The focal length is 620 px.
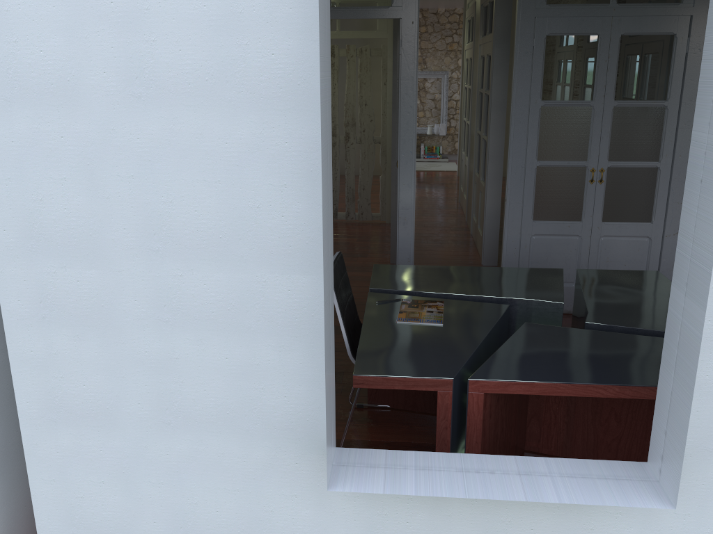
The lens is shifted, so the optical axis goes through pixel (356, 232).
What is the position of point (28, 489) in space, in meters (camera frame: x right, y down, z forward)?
(-1.31, 1.03, 2.46)

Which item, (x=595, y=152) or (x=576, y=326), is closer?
(x=576, y=326)

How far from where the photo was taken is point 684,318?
163cm

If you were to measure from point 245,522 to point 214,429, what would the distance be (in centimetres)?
35

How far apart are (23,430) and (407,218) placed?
3.12 m

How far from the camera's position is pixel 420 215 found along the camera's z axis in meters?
8.02

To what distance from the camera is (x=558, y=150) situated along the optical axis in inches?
176

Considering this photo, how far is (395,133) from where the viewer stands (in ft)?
18.7

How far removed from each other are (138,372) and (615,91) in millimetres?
3753

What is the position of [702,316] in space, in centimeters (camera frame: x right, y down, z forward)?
(86, 21, 153)

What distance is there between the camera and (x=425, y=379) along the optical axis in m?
2.43

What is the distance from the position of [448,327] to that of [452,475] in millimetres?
1139

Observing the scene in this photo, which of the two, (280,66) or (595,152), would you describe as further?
(595,152)

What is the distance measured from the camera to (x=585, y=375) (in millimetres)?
2436

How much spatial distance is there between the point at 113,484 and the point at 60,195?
0.98 metres

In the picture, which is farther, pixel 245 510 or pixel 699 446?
pixel 245 510

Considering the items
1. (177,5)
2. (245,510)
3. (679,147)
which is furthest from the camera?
(679,147)

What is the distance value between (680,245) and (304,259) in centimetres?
103

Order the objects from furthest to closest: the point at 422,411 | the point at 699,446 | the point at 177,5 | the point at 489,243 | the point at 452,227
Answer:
1. the point at 452,227
2. the point at 489,243
3. the point at 422,411
4. the point at 699,446
5. the point at 177,5

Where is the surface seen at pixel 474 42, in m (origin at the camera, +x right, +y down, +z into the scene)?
(1.37, -2.21, 7.14)

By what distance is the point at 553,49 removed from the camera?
14.1 feet

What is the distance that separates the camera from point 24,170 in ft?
5.87

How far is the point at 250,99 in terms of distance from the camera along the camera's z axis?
1.68m
